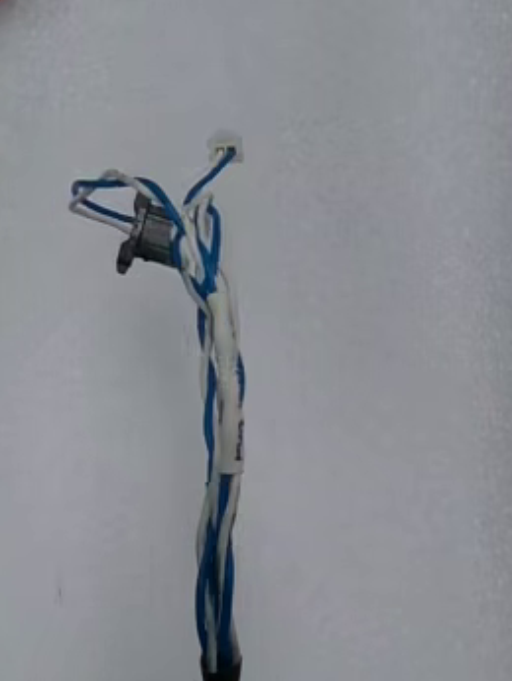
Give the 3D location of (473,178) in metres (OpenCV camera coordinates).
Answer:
(0.045, -0.034, 0.165)

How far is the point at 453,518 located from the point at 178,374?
0.219 ft

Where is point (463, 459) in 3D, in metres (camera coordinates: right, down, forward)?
(0.044, 0.025, 0.166)

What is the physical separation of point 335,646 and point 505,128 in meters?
0.116

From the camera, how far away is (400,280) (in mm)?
167

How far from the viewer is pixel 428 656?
0.167 meters

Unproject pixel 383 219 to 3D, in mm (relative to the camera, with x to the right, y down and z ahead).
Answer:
(27, -26, 167)

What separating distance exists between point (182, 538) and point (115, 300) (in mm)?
55

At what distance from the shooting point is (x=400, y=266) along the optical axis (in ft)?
0.547

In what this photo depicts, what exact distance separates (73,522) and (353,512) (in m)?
0.063

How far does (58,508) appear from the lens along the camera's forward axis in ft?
0.573

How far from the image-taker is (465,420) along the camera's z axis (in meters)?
0.166

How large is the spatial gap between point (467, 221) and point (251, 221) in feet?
0.150

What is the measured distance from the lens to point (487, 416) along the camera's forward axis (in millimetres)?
166

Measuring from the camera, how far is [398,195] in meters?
0.167

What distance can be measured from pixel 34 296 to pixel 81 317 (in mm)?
12

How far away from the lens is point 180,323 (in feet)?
0.562

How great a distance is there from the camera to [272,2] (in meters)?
0.168
